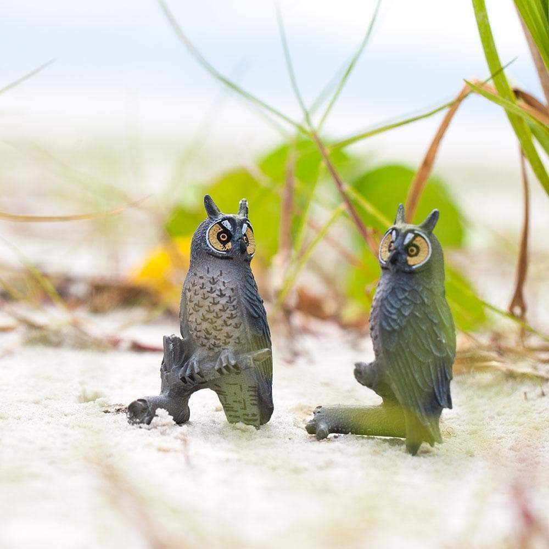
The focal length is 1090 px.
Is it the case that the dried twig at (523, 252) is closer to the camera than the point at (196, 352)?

no

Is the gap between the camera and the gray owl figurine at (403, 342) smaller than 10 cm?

no

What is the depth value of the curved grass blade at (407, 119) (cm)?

30.3

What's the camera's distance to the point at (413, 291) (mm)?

267

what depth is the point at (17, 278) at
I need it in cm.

45.0

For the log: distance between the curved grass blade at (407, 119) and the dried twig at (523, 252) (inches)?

2.3

